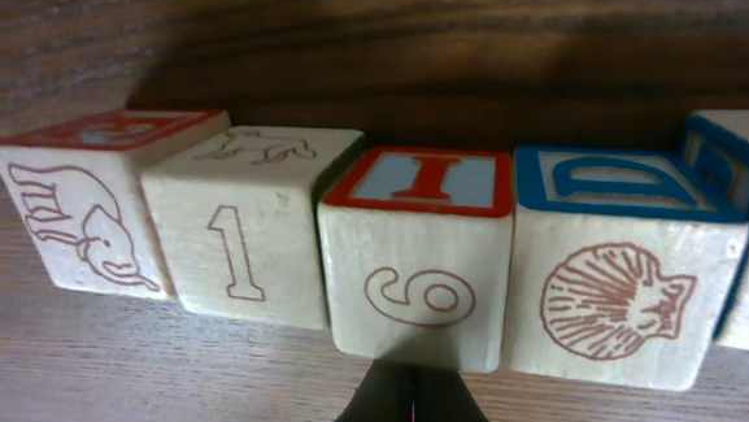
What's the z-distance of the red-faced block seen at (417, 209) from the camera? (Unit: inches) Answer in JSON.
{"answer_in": 2.4}

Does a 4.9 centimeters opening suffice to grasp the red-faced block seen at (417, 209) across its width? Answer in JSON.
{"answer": true}

